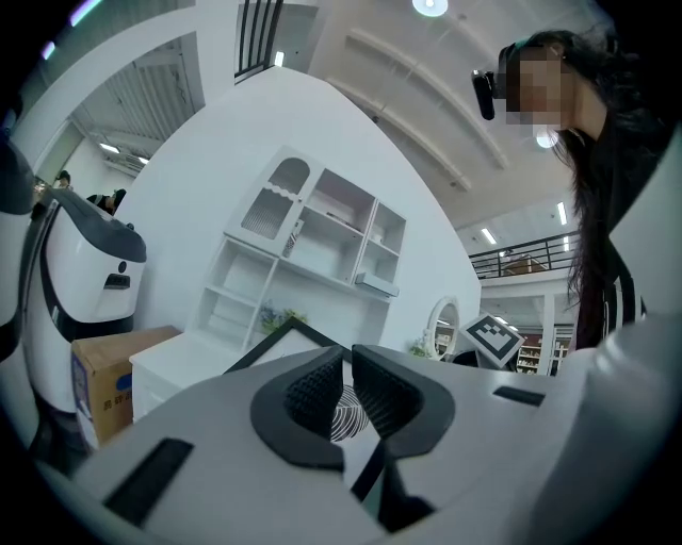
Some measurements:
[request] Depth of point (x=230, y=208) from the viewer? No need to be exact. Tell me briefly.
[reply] Relative to the camera, point (x=230, y=208) sits at a depth of 37 inches.
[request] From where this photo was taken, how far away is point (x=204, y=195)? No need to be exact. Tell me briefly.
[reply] Measured from the camera, point (x=204, y=195) is 34 inches away.
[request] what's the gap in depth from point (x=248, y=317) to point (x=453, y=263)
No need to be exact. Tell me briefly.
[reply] The front-to-back separation from point (x=248, y=317) back to point (x=453, y=263) is 33 inches.
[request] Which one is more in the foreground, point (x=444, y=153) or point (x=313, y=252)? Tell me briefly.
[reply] In the depth comparison of point (x=444, y=153) and point (x=313, y=252), the closer one is point (x=313, y=252).
